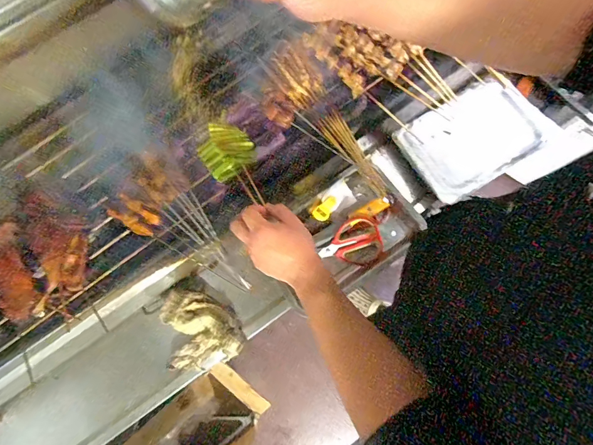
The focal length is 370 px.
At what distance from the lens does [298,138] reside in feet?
2.180

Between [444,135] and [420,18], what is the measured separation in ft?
1.800

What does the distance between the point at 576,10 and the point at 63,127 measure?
702mm

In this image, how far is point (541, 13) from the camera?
30.7 centimetres

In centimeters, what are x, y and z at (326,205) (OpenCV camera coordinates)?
(6.5, -3.6, 78.9)

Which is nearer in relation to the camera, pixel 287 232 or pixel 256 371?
pixel 287 232

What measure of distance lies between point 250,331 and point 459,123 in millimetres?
635

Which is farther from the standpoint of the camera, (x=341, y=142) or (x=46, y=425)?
(x=46, y=425)

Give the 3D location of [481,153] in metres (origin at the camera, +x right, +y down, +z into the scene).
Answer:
(0.402, -0.150, 0.795)

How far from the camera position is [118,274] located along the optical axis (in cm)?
59.6

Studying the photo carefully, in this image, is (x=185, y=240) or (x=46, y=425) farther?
(x=46, y=425)

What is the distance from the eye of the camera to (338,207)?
80.2 centimetres

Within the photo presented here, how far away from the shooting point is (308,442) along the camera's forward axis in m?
1.536

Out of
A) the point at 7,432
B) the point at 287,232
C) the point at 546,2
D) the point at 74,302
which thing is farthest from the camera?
the point at 7,432

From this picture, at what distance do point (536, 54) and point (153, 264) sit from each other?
580 millimetres

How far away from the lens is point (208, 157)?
591 mm

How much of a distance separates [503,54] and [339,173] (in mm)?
452

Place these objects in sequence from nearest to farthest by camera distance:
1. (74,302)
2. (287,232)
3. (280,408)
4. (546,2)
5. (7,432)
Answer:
(546,2) → (287,232) → (74,302) → (7,432) → (280,408)

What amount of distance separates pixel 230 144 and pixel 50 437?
73.3 centimetres

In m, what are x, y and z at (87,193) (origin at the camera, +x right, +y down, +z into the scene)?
(-0.338, -0.046, 0.593)

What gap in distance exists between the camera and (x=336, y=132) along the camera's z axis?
0.616 metres

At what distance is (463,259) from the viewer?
0.622 meters

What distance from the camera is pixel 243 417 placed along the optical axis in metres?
0.965
